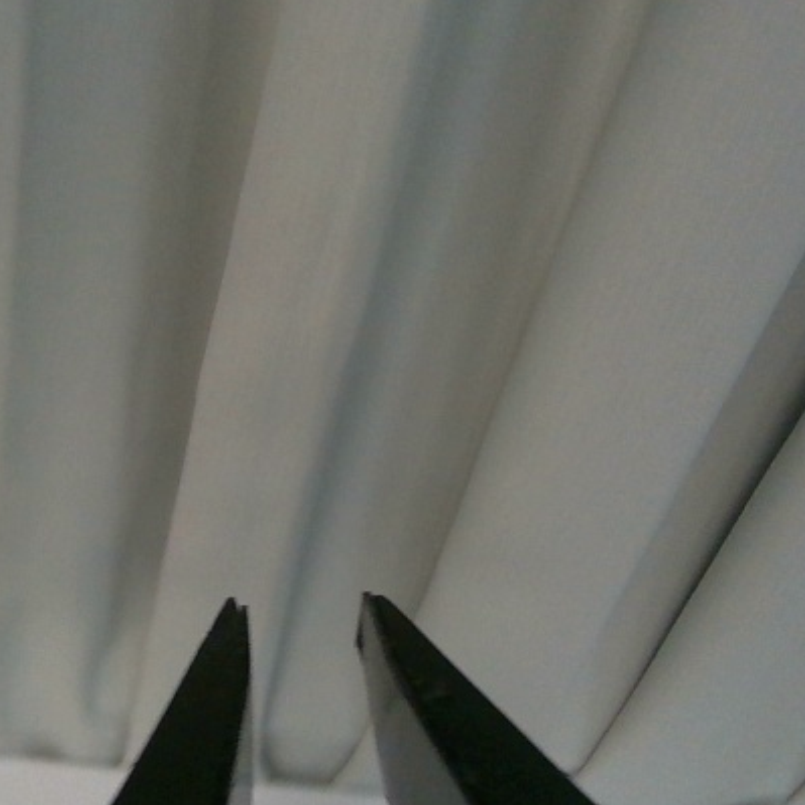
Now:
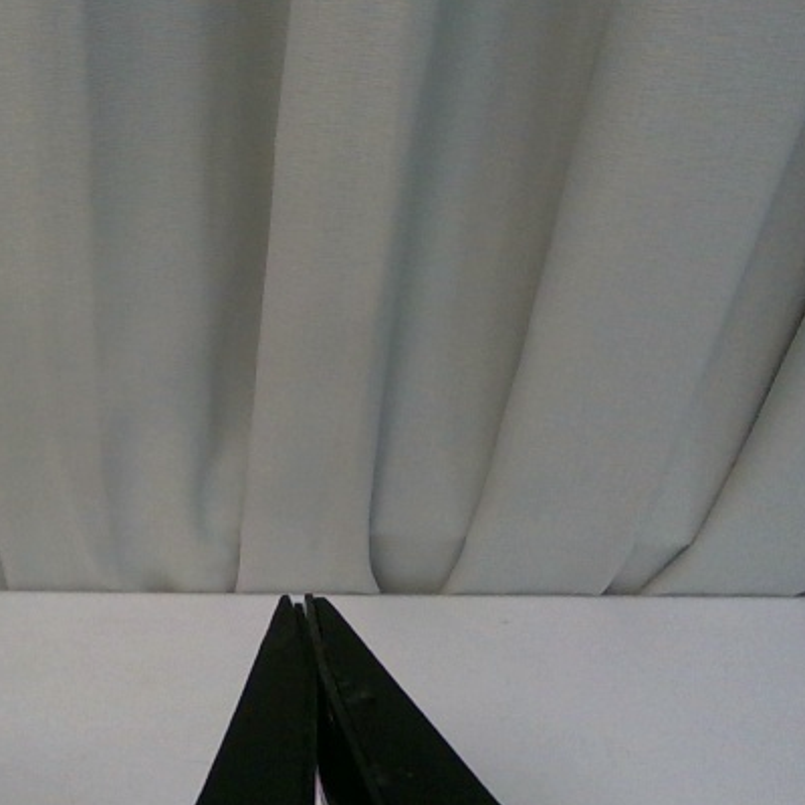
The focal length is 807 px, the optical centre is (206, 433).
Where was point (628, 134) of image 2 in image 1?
[560, 447]
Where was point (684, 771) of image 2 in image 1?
out of view
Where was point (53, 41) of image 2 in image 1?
out of view
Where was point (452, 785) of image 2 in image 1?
on the gripper
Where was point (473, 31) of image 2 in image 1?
[444, 293]
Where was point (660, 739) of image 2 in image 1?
out of view
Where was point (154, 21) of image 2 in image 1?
[118, 175]
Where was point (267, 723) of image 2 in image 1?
on the gripper
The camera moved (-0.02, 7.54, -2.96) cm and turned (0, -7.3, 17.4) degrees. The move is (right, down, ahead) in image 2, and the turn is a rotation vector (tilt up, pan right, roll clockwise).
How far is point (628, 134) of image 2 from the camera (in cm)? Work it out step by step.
In image 1: (560, 447)
Lens distortion: small
Without the rotation = (560, 447) rotated by (0, 7.3, -17.4) degrees = (676, 318)
Parallax in y = 318 - 134 = 184 px
Pixels from centre = 318 - 433 = -115 px
Depth = (focal length * move down - pixels from centre * move ahead) / parallax = (807 * 7.54 - (-115) * (-2.96)) / 184 = (6084.78 - 340.4) / 184 = 5744.38 / 184 = 31.2 cm
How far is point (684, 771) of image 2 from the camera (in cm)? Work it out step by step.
In image 1: out of view, so can't triangulate
Estimated depth ≈ 39.5 cm
